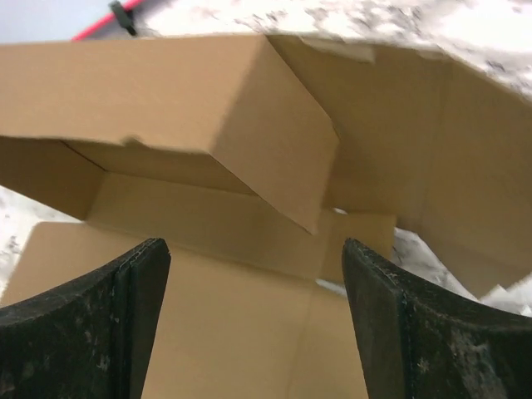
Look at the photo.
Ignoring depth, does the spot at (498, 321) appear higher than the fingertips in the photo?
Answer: No.
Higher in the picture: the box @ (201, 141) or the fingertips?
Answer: In the picture, the box @ (201, 141) appears higher than the fingertips.
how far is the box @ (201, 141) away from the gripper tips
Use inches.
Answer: My estimate: 2 inches.
